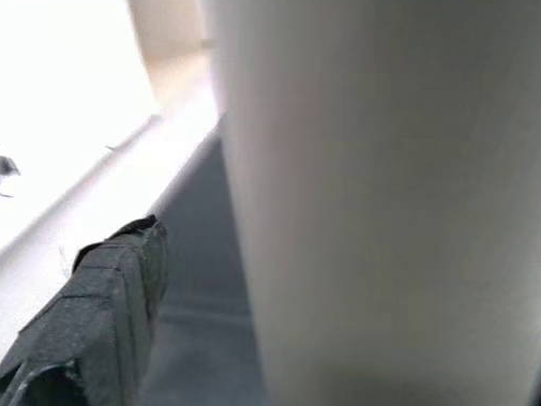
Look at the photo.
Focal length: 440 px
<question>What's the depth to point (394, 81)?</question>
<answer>Looks like 4.9 cm.</answer>
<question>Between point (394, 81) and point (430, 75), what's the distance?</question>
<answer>~0.4 cm</answer>
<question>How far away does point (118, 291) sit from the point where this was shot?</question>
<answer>Its depth is about 7.0 cm.</answer>
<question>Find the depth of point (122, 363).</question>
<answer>Estimated at 7.0 cm.</answer>
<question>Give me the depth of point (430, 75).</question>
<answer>Around 4.8 cm.</answer>
